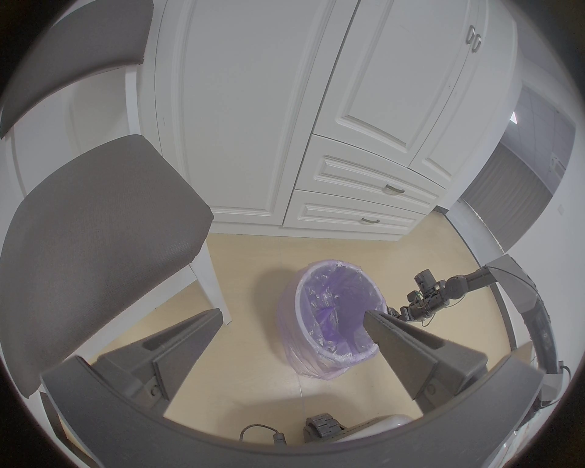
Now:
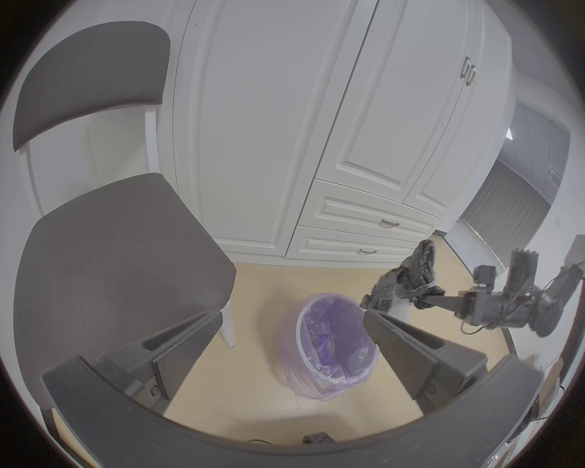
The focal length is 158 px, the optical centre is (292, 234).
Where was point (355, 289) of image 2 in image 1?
[358, 260]
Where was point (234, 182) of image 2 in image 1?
[223, 140]
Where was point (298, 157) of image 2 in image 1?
[293, 109]
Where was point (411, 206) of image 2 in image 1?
[416, 172]
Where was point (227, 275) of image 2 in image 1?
[199, 217]
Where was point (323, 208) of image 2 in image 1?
[322, 169]
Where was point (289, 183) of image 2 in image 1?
[284, 139]
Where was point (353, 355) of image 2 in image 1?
[359, 329]
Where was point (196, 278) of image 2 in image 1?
[157, 221]
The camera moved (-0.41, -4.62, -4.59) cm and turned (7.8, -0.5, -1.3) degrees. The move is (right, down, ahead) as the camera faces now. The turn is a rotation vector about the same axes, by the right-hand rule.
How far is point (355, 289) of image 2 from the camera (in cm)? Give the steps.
In image 1: (358, 260)
Lens distortion: small
Corrected for the turn = (358, 260) rotated by (-7.8, 0.5, 1.3) degrees = (361, 284)
Shift in x = 361 - 355 = 6 px, too small to triangulate
Depth by eye ≈ 74.4 cm
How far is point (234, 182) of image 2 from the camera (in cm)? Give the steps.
In image 1: (223, 140)
Lens distortion: too large to triangulate
Depth by eye ≈ 42.4 cm
